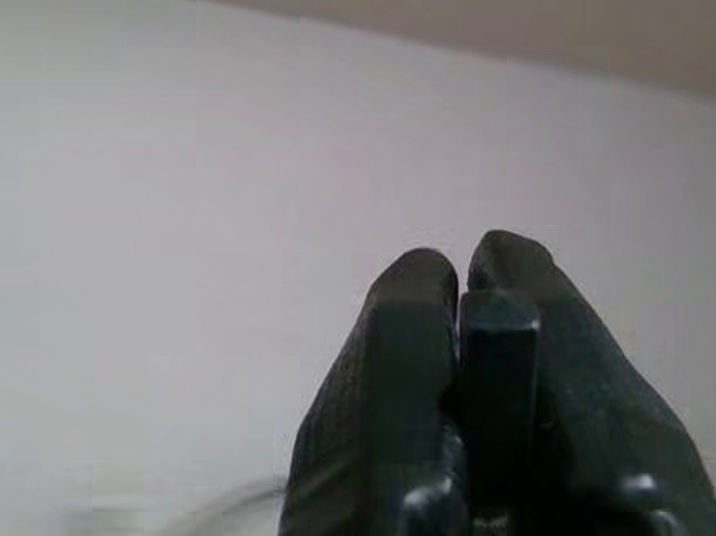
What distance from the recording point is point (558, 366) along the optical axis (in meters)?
0.066

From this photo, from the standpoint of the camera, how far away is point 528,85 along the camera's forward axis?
0.849m

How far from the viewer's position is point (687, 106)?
86.0 centimetres

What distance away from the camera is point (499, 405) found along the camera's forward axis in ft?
0.206

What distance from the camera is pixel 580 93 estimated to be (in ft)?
2.796

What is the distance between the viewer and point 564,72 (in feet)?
2.745

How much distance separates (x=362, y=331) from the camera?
0.235ft

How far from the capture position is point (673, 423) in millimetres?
62

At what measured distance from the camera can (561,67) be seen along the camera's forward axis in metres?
0.830
